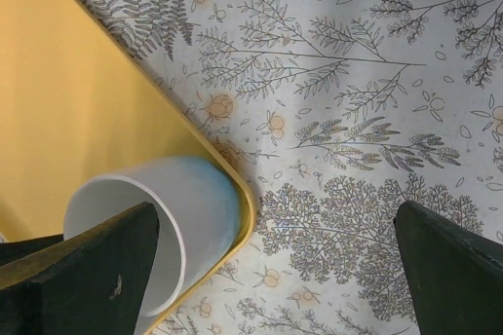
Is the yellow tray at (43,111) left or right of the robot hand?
Easy: left.
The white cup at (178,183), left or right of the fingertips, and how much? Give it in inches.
Should be 2.4 inches left.
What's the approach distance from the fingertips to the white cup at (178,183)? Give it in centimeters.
7.1 centimeters in the pointing direction.
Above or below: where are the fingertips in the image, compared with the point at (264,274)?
The fingertips appear above the point at (264,274) in the image.
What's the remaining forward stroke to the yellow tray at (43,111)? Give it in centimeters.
It's 18.1 centimeters.
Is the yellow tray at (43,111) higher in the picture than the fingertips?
Yes.
